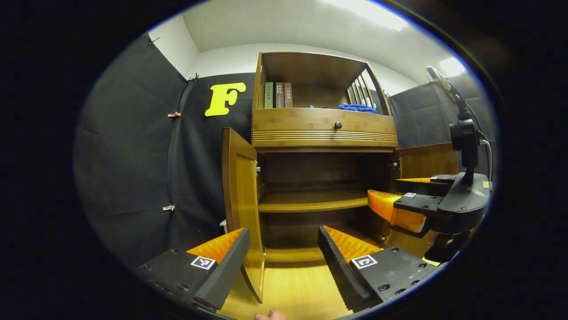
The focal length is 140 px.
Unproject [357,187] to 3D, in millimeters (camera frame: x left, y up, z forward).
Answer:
(-442, -175, 746)

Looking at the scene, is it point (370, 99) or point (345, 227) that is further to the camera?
point (345, 227)

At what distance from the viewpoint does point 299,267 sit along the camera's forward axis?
1.520 ft

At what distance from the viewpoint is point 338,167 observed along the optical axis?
2.630 feet

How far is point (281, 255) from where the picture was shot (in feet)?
1.64

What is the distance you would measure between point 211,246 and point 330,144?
0.45 meters

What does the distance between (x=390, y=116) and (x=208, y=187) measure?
1134mm

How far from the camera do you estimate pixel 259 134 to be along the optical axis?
1.490ft

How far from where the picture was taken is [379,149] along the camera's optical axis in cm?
44.9

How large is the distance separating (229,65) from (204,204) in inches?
54.70

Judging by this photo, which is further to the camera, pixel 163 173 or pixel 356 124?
pixel 163 173

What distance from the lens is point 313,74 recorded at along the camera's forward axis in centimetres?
72.7

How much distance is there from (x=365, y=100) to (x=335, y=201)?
2.122 ft

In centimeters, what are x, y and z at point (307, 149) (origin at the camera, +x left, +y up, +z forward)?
(-7.9, 4.7, 45.7)

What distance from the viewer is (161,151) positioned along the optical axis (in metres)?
0.68

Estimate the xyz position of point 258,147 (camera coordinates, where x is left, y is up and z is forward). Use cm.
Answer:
(8.1, 5.2, 44.9)

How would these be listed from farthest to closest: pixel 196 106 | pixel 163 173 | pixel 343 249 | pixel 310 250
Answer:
1. pixel 196 106
2. pixel 163 173
3. pixel 310 250
4. pixel 343 249

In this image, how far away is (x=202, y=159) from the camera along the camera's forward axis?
33.77 inches

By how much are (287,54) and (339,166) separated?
0.78 meters

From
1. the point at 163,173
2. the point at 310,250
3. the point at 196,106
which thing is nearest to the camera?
the point at 310,250

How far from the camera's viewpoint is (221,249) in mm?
91

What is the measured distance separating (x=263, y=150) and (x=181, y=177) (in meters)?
0.76

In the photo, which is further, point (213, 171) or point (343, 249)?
point (213, 171)
